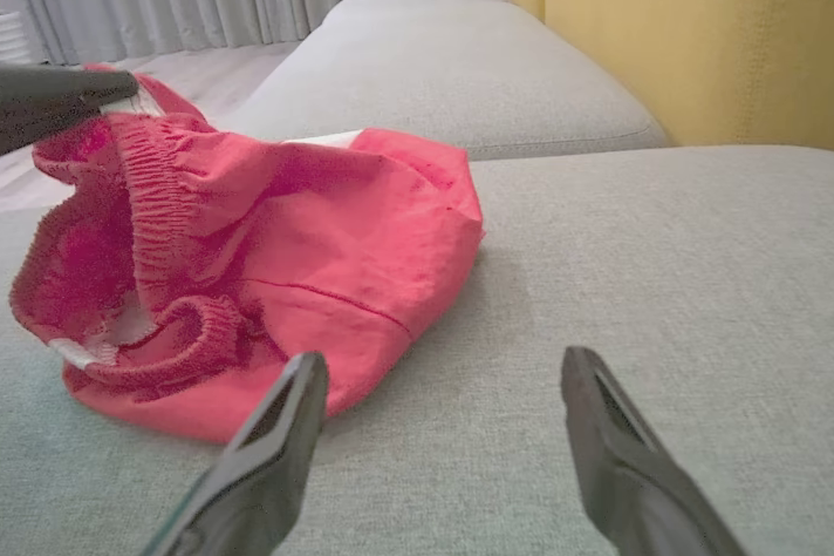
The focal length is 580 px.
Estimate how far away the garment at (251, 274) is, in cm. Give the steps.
Physical size ≈ 17.0 cm
Edge pixels: (38, 229), (438, 315)
Size in the image = √((438 − 38)² + (315 − 229)²) = 409 px
Depth = focal length × physical size ÷ size in the image = 580 × 17.0 ÷ 409 = 24.1 cm
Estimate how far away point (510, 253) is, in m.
0.313
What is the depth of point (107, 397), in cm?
22.8
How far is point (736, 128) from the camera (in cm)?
59.1
